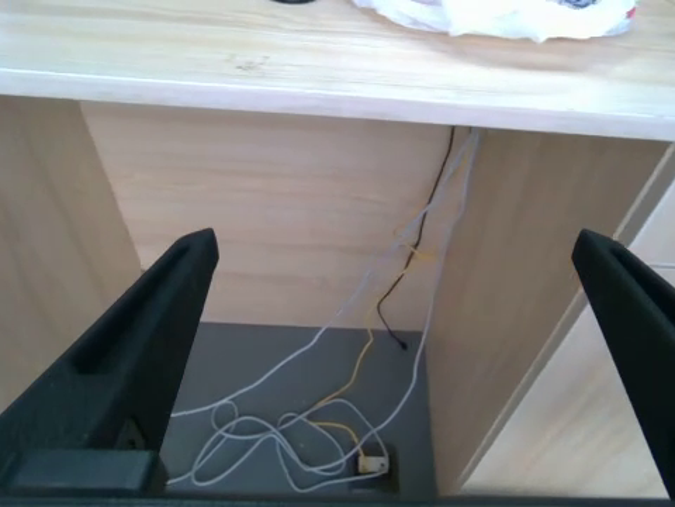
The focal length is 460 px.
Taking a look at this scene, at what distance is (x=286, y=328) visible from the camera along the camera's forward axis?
4.345 ft

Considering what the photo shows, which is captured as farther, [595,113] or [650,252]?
[650,252]

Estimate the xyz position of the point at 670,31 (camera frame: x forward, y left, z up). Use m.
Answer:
(0.431, -0.324, 0.216)

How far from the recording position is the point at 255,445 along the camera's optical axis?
1127 millimetres

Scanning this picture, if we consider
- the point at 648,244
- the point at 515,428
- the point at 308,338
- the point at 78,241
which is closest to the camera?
the point at 648,244

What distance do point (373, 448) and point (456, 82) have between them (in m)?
0.984

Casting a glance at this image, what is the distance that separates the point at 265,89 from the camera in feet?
1.108

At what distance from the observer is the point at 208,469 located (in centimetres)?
110.0

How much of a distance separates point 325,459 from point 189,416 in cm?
36.2

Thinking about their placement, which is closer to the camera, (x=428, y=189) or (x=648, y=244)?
(x=648, y=244)

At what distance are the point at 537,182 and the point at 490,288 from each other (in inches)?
9.15

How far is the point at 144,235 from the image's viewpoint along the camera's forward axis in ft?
3.706

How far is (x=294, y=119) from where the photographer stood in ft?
2.925

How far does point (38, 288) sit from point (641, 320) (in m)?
0.918

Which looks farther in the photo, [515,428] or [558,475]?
[558,475]

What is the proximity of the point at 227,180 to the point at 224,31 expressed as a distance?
62.0cm

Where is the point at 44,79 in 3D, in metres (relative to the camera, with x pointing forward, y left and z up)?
(0.340, 0.208, 0.124)

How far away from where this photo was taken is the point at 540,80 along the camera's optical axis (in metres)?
0.356

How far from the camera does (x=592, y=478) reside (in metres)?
0.845

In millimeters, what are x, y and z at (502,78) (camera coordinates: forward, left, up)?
(358, -130, 138)

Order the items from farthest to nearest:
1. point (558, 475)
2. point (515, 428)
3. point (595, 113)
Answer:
point (558, 475)
point (515, 428)
point (595, 113)

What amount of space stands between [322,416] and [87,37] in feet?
3.270

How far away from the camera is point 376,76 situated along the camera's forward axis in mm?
353
